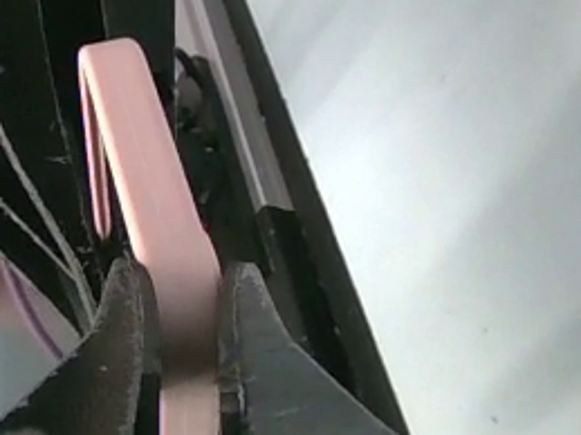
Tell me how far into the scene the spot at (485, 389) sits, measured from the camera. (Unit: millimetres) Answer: Estimated at 354mm.
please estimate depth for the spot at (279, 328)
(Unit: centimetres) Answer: Roughly 11.0cm.
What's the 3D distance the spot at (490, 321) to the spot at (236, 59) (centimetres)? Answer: About 30.0cm apart.
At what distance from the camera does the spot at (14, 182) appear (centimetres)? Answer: The depth is 24.4cm.
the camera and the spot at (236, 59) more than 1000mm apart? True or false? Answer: False.
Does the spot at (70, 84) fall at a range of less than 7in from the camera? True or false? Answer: False.
